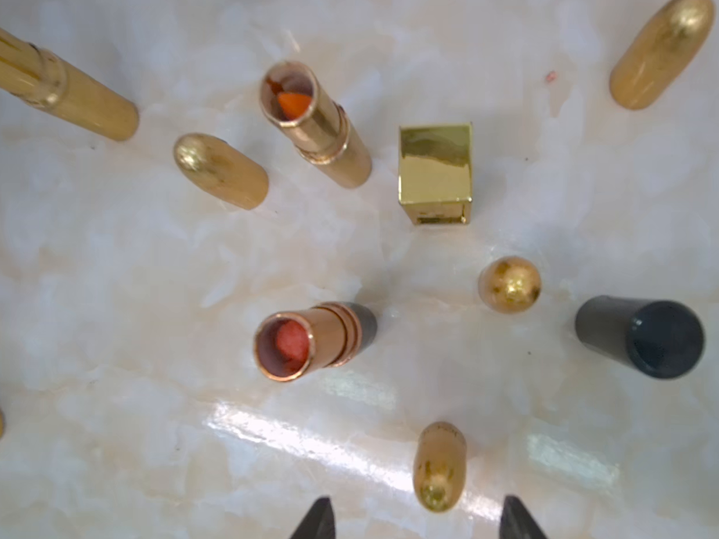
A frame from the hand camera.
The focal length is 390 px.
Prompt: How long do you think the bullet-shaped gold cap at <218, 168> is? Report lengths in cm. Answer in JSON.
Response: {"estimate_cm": 4}

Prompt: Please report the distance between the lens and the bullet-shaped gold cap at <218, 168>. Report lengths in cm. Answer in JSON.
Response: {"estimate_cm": 13}

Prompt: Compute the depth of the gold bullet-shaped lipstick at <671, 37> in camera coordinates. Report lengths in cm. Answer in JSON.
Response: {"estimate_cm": 12}

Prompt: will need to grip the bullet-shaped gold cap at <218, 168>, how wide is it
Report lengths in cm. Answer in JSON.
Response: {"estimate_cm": 2}

